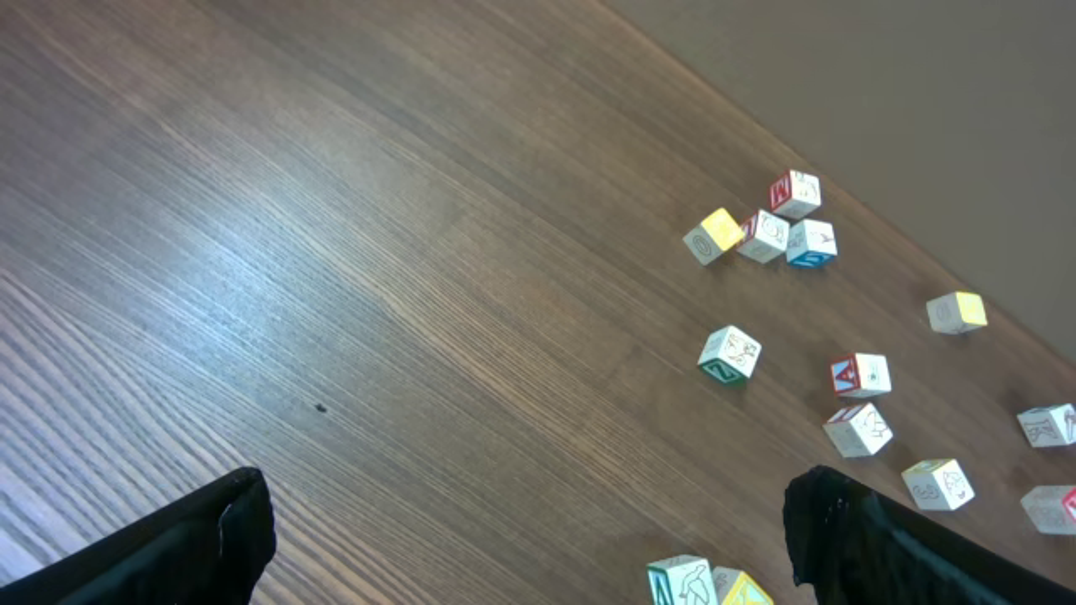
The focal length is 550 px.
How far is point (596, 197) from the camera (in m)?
0.46
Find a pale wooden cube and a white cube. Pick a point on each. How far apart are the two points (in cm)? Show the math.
Pale wooden cube: at (954, 310), depth ≈ 49.5 cm
White cube: at (935, 479), depth ≈ 41.7 cm
Difference across the image ≈ 15.0 cm
Depth difference = 49.5 - 41.7 = 7.8 cm
Total distance = sqrt(difference across the image^2 + depth difference^2) = sqrt(15.0^2 + 7.8^2) = 16.9 cm
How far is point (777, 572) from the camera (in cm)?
38.6
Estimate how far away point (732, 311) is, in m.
0.45
